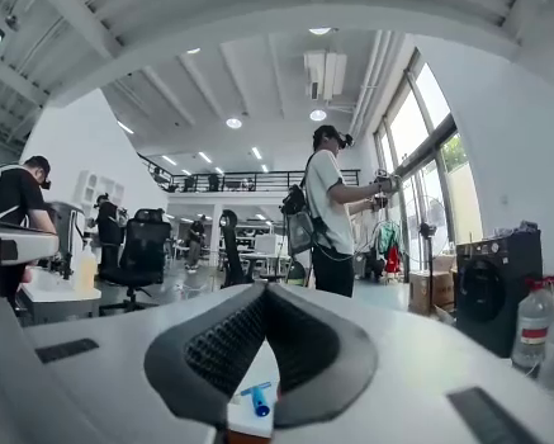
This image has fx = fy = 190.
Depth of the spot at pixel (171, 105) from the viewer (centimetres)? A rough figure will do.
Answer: The distance from the camera to the spot at pixel (171, 105) is 584 centimetres.
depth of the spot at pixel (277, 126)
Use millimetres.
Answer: In camera coordinates, the spot at pixel (277, 126) has a depth of 6995 millimetres.
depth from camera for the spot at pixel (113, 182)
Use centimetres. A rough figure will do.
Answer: The camera is separated from the spot at pixel (113, 182) by 334 centimetres.
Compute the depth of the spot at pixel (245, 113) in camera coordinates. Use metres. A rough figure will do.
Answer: The camera sees the spot at pixel (245, 113) at a depth of 6.96 metres.
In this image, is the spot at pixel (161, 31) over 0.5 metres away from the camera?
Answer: yes
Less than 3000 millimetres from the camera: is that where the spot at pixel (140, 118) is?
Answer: no
